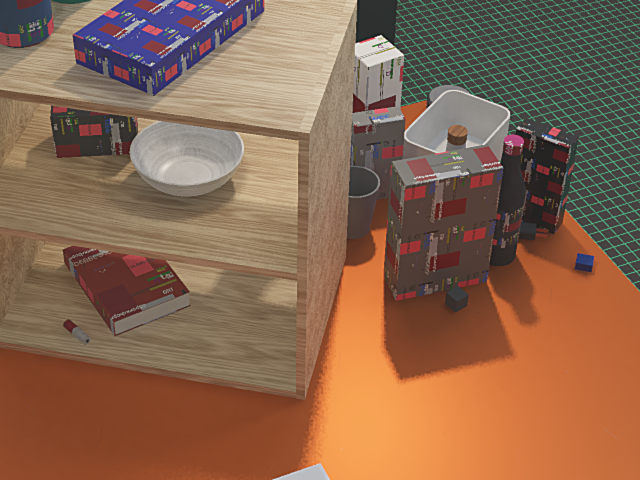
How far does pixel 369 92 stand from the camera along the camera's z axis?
219.1 centimetres

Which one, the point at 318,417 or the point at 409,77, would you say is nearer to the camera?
the point at 318,417

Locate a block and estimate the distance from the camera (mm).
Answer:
(584, 262), 2081 mm

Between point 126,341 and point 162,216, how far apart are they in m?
0.243

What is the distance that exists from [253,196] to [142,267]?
27.8cm

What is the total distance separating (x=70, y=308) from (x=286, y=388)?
0.368m

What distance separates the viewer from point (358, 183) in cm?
213.4

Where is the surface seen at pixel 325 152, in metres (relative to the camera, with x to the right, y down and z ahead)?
(0.007, -0.115, 1.704)

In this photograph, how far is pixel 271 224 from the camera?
1.782 metres

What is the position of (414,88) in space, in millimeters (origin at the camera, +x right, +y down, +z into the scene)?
(288, -462, 3952)

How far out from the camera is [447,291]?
2.045 meters

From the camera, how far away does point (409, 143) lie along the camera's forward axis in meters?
2.192

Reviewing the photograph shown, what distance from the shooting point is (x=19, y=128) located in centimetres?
191.0

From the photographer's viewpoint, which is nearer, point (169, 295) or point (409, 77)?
point (169, 295)

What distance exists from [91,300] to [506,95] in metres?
2.216

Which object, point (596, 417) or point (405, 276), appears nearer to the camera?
point (596, 417)

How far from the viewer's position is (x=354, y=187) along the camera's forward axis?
214.0cm

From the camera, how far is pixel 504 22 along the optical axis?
4.241 m
